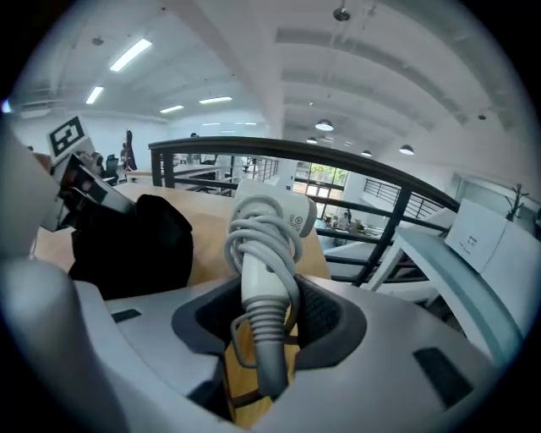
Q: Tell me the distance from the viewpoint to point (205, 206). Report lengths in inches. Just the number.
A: 15.7
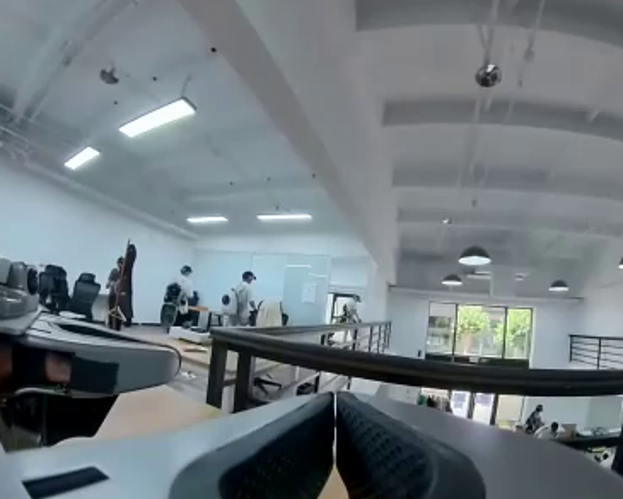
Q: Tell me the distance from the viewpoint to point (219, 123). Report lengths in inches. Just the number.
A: 147.1
